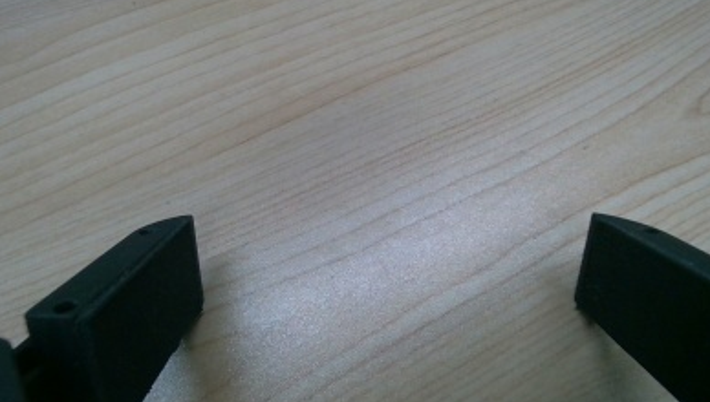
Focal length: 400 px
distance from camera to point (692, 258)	7.1 centimetres
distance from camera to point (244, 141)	14.2 centimetres
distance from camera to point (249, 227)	12.6 centimetres
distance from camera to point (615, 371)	11.0 centimetres
